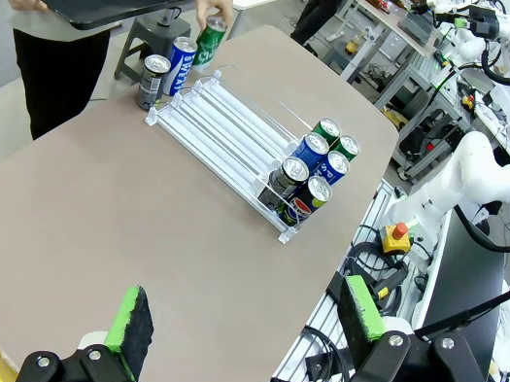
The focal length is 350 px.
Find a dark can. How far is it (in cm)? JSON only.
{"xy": [289, 176], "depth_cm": 60.1}
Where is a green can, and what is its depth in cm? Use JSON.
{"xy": [210, 38], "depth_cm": 73.1}
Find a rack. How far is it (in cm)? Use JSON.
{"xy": [224, 128], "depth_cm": 77.0}
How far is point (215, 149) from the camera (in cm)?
73.0
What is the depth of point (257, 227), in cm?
67.4
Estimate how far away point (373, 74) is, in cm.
289.4
